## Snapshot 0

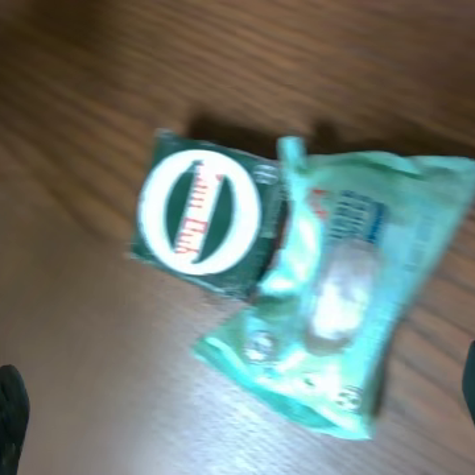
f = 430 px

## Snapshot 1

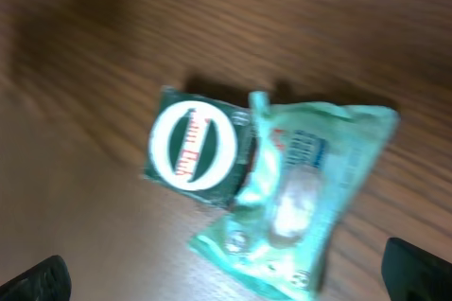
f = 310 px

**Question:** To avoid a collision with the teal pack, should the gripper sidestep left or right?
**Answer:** Left

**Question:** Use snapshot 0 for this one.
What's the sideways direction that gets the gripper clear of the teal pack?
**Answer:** Left

